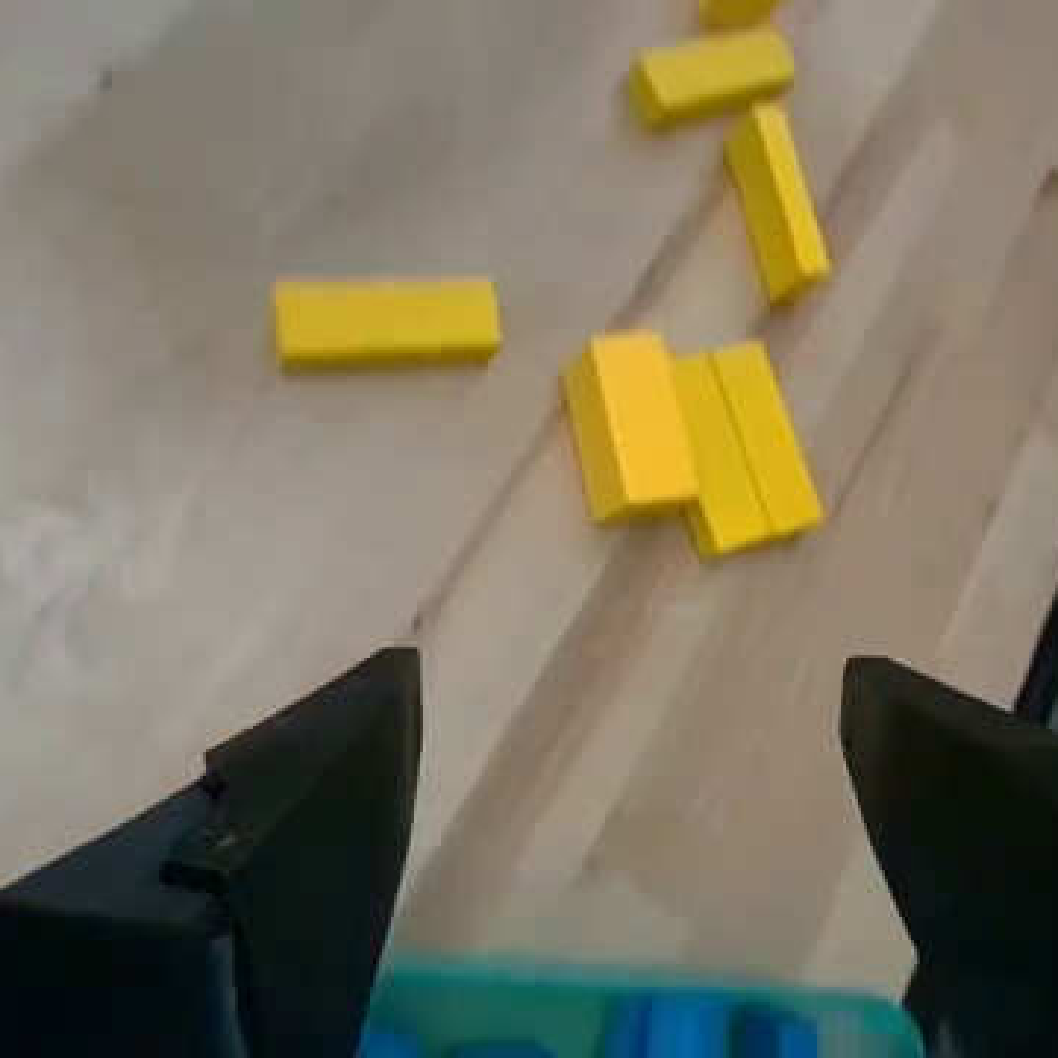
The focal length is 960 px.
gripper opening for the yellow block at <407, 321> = 0.028m
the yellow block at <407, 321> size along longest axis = 0.074m
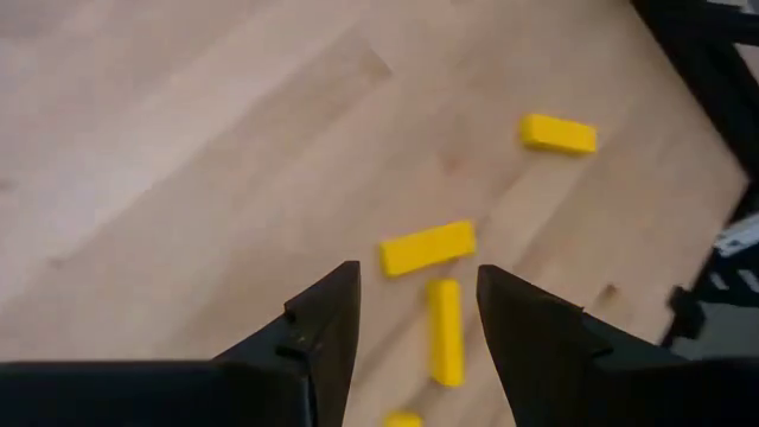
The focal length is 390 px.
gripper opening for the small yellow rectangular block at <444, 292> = 0.022m
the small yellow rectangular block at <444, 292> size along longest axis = 0.076m
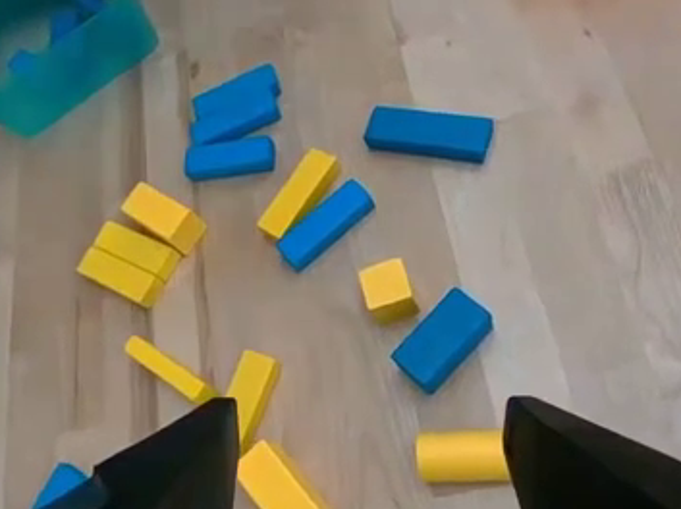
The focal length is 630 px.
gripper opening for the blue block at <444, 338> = 0.035m
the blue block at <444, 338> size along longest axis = 0.060m
